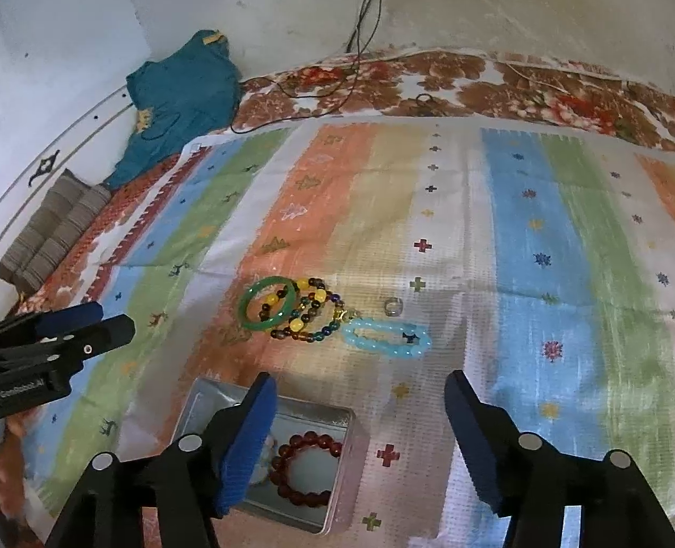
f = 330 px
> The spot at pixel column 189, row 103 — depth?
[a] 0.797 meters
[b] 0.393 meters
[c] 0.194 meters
[a] 0.797 meters
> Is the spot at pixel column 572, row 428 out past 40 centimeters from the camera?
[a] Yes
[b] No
[b] No
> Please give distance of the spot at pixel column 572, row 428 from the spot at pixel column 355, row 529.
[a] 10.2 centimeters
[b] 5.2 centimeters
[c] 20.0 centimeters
[c] 20.0 centimeters
